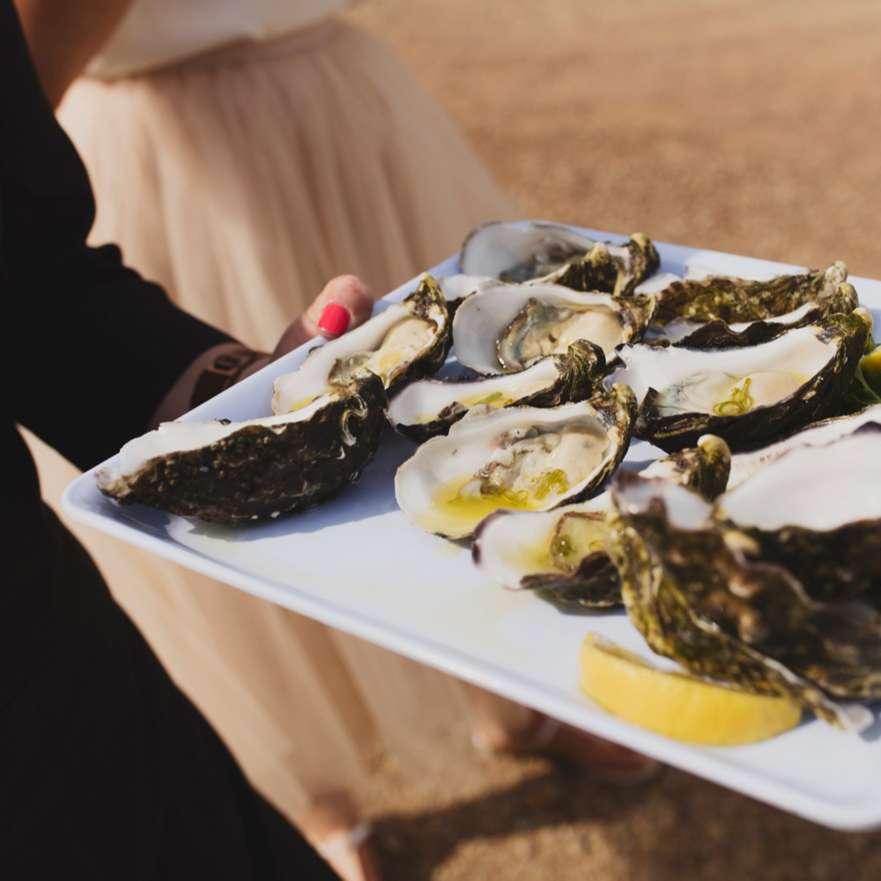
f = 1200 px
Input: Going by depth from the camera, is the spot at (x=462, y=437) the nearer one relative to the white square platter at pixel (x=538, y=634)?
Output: No
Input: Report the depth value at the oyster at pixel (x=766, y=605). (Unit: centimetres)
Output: Somewhere near 37.8 centimetres.
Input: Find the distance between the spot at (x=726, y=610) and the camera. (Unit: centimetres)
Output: About 38.3 centimetres from the camera.
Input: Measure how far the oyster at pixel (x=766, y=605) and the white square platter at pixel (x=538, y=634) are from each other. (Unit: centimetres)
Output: They're about 8.7 centimetres apart.
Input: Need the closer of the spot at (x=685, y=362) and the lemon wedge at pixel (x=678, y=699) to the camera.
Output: I'd say the lemon wedge at pixel (x=678, y=699).
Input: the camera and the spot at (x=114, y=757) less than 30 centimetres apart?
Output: No
